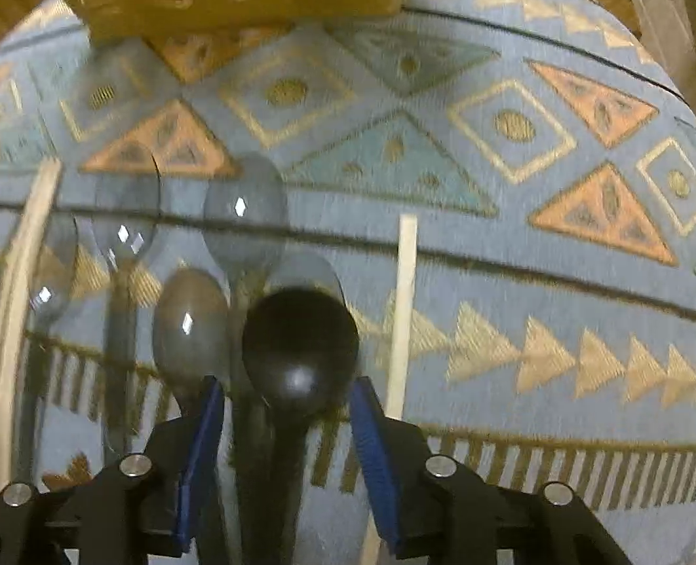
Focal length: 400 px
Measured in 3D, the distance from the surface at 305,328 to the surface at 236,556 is 97 mm.
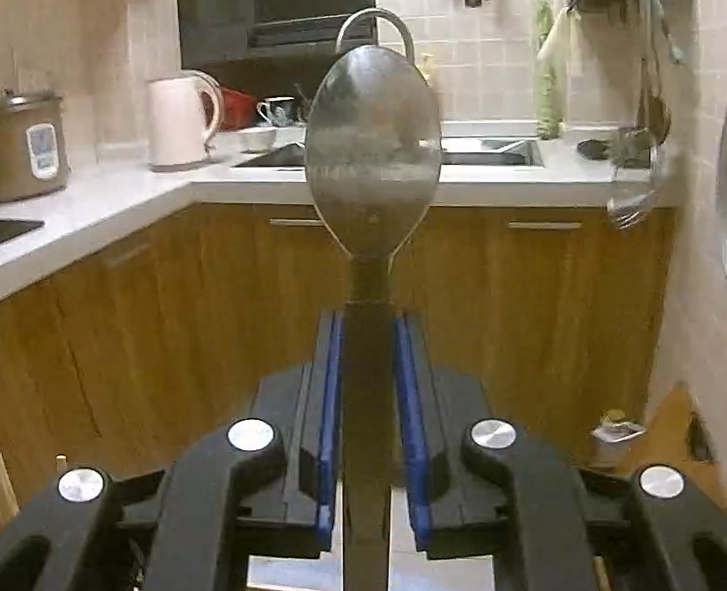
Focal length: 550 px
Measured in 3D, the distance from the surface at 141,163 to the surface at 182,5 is 648 mm.
